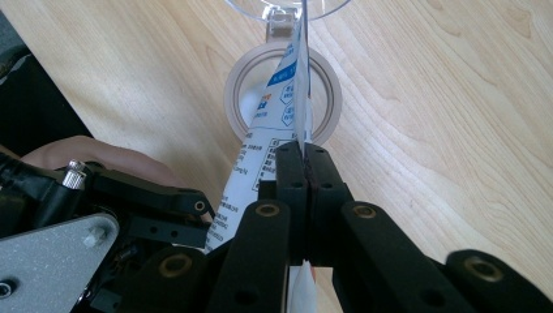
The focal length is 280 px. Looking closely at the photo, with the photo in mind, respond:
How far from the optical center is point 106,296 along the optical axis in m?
0.14

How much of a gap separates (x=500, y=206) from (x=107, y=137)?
401mm

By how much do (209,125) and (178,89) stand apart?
0.05 meters

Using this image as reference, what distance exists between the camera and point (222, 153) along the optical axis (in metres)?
0.28

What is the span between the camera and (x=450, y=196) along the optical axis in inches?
11.39

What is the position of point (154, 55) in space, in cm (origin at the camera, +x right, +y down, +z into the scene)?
(-11.8, -9.8, 27.5)

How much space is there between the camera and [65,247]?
0.10 m

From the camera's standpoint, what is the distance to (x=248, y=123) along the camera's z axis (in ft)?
0.62

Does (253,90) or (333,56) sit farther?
(333,56)

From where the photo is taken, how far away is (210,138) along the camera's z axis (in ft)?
0.91

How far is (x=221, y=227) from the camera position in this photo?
0.15 m

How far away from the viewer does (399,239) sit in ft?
0.21

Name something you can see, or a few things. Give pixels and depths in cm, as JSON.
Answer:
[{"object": "tape roll", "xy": [329, 91], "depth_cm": 19.1}]

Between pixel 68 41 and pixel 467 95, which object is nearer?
pixel 68 41

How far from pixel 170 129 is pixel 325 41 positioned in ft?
0.58

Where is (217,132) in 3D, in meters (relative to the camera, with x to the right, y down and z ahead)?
(-0.057, -0.023, 0.277)
